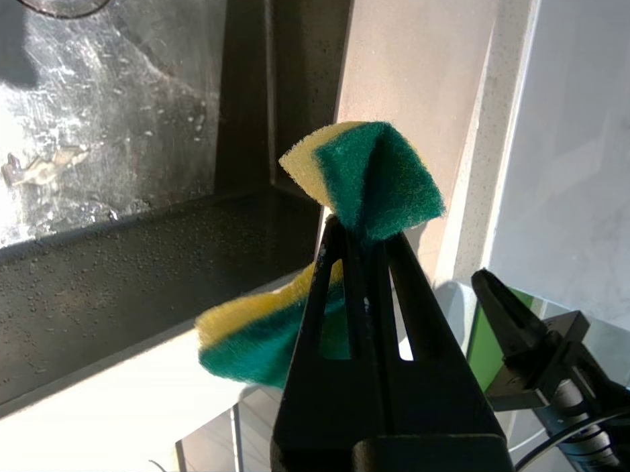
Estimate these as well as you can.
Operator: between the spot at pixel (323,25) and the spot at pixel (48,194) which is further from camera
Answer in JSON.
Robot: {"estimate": "spot at pixel (323,25)"}
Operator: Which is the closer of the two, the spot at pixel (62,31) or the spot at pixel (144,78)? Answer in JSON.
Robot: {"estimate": "spot at pixel (62,31)"}
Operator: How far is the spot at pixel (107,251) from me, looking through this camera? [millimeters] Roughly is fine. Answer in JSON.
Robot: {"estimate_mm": 440}
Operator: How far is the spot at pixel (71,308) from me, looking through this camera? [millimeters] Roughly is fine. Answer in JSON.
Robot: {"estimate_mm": 359}
